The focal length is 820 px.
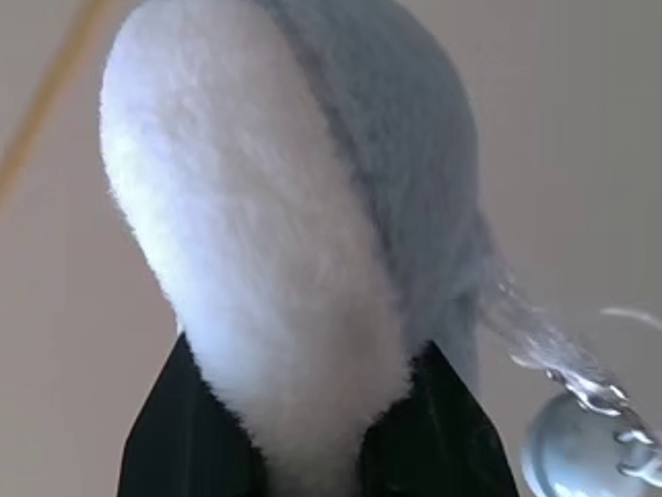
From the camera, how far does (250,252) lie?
0.085 m

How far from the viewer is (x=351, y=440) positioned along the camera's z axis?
92mm

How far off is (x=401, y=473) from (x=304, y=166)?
33 millimetres

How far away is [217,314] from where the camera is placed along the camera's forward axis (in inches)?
3.42

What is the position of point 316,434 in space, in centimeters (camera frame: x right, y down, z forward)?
(-0.2, 2.1, 9.0)

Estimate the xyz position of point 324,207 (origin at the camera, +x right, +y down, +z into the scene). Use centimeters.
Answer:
(-0.1, -0.4, 8.6)

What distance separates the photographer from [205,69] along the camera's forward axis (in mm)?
87

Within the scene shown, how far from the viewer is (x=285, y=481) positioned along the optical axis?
9.1 cm

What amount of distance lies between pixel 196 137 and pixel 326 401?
32mm

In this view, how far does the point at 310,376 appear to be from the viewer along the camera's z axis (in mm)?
89

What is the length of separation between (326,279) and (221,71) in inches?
0.98

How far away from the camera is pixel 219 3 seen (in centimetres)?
9.0

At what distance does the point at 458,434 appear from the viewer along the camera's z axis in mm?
88

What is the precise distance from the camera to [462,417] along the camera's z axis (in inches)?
3.57

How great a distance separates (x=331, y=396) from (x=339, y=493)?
0.040 feet

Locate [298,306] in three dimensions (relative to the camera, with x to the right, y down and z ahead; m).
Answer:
(-0.004, 0.006, 0.086)
